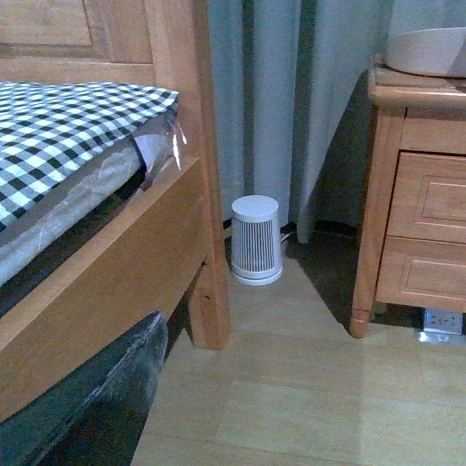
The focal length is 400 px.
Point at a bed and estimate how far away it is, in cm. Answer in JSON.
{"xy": [59, 130], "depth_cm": 32.4}
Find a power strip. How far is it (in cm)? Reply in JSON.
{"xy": [441, 322], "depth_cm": 79.6}
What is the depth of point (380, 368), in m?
0.761
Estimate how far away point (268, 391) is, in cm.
72.1
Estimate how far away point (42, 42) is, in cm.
49.7
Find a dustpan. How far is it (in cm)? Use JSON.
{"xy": [460, 44], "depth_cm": 58.7}
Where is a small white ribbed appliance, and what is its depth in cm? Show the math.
Location: (255, 238)
Opposite edges: (256, 194), (256, 285)
Size in the image = 285 - 194 = 91 px
True size ≈ 22.2 cm
Distance from the camera = focal length * true size / size in the image = 400 * 22.2 / 91 = 97.6 cm
